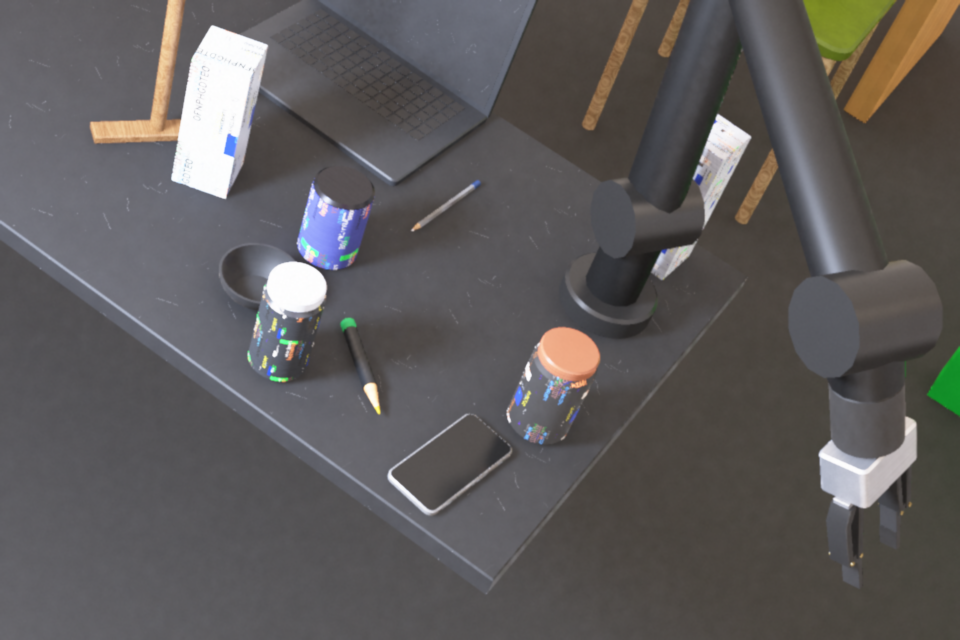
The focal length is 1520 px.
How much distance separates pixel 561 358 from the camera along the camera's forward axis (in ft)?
5.45

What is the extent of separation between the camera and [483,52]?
206.2cm

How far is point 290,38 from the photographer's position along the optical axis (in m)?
2.10

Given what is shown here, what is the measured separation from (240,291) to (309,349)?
0.474 ft

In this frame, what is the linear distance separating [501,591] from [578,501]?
241mm

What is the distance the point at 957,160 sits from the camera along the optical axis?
11.525 ft

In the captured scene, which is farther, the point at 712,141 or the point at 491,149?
the point at 491,149

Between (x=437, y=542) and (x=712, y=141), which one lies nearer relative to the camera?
(x=437, y=542)

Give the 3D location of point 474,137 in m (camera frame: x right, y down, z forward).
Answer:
(-0.008, -0.251, 2.085)

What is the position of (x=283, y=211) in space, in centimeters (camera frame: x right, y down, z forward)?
(-24.4, -13.5, 188.7)

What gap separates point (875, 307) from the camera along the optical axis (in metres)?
1.34

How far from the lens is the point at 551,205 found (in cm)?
203.2

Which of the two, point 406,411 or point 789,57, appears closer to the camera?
point 789,57

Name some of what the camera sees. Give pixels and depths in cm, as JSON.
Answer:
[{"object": "laptop", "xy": [391, 73], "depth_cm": 211.0}]

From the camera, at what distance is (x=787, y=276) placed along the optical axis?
3.06 metres

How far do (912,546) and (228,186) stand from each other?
1.44 m

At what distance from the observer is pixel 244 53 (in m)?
1.77

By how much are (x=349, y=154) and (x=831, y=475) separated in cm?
81.3
